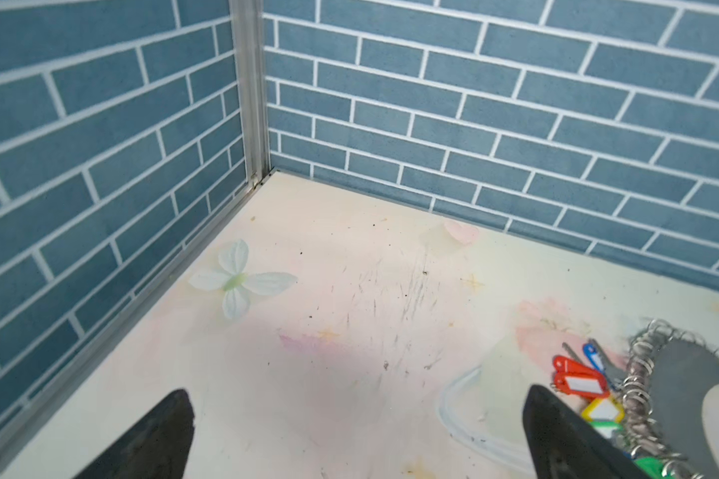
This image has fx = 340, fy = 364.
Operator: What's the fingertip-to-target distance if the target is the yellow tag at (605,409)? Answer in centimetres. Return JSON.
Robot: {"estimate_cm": 35.6}
